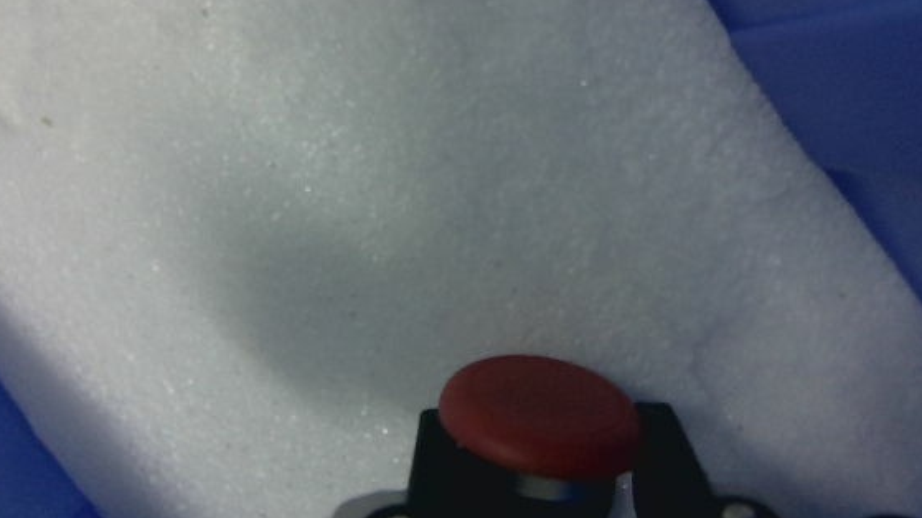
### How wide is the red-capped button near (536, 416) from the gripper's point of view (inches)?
1.5 in

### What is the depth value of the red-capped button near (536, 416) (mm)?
140 mm

